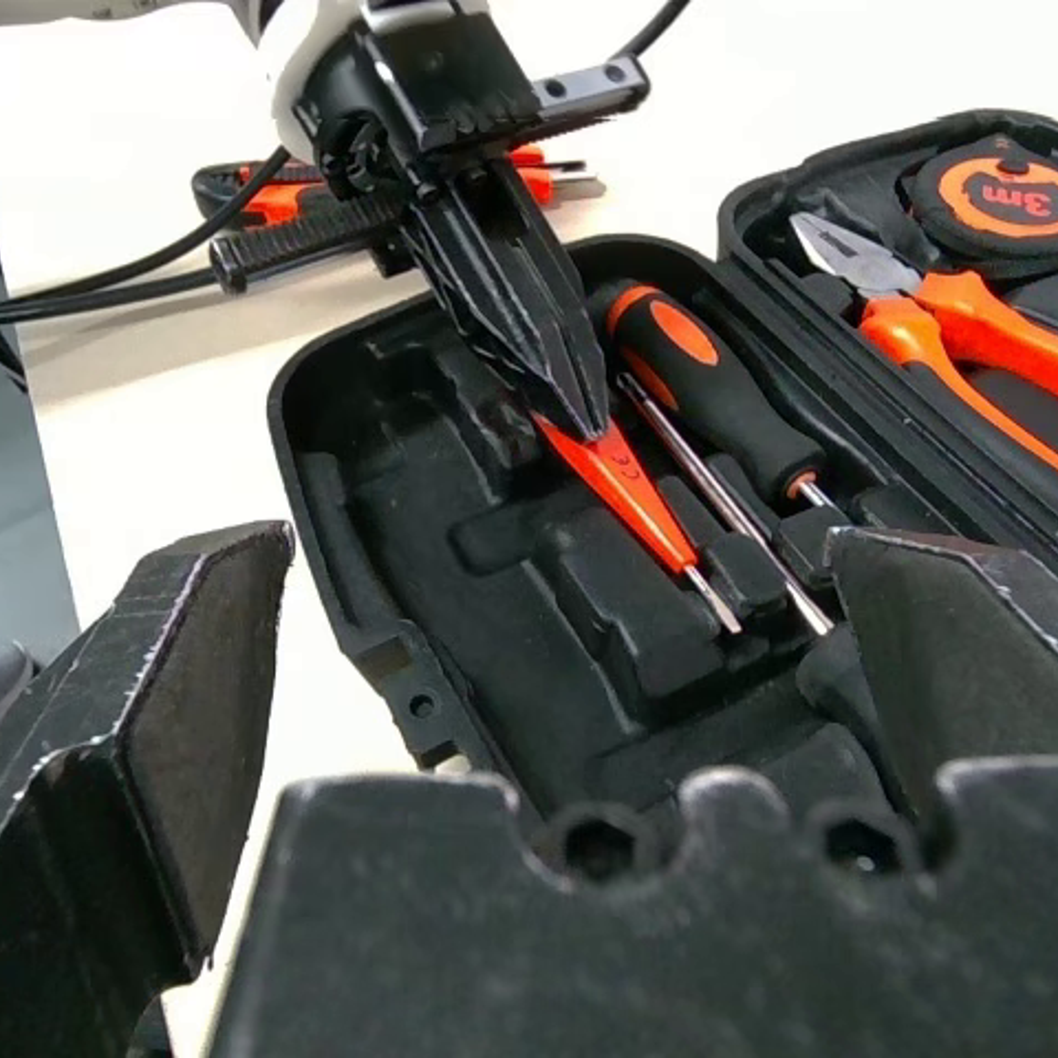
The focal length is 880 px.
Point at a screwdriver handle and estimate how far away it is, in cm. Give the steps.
Pixel: (677, 358)
Endpoints: (684, 417), (739, 362)
Size in the image = √((739 - 684)² + (417 - 362)²) = 78 px
Physical size ≈ 2.1 cm
Distance from the camera = focal length · physical size / size in the image = 880 · 2.1 / 78 = 23.7 cm
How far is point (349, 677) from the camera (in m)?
0.212
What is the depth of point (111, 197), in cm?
36.3
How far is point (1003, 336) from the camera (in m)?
0.235
